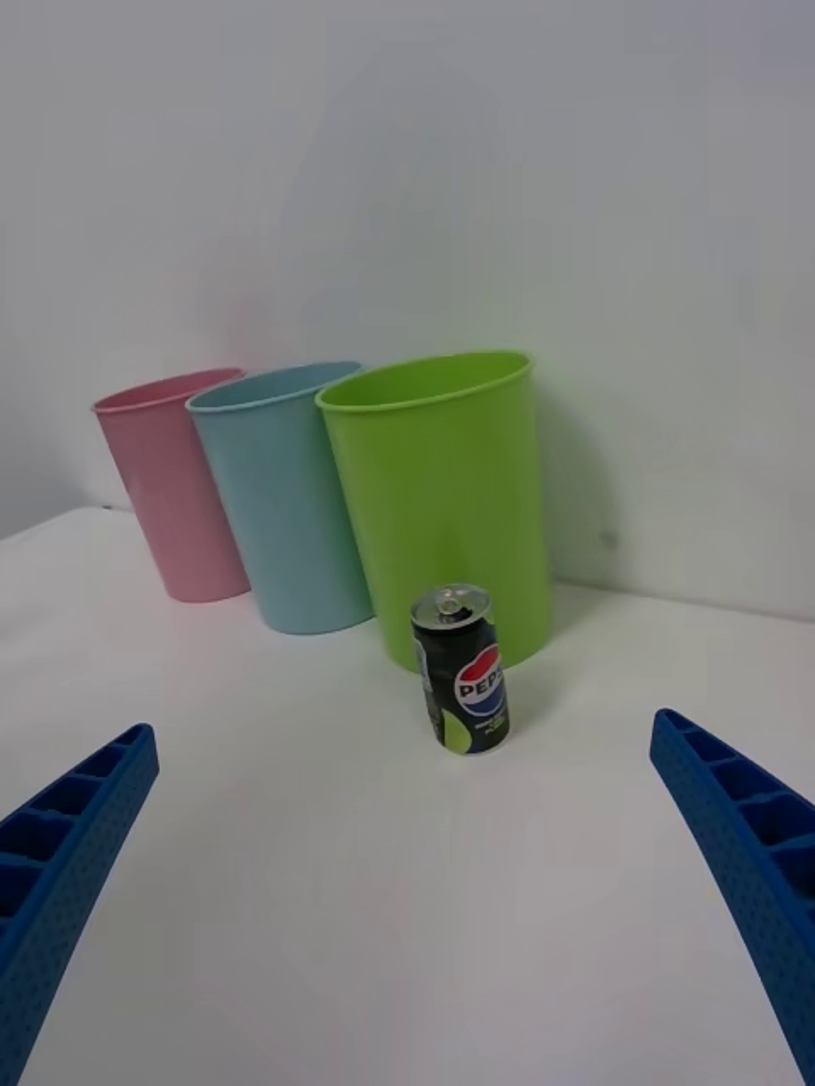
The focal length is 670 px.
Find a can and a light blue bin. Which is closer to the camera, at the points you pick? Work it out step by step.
Can: pixel (462, 671), depth ≈ 41.3 cm
Light blue bin: pixel (292, 498), depth ≈ 56.8 cm
Depths: 41.3 < 56.8
Closer: can
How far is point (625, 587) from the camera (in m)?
0.590
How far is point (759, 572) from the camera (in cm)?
51.3
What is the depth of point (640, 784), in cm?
39.4
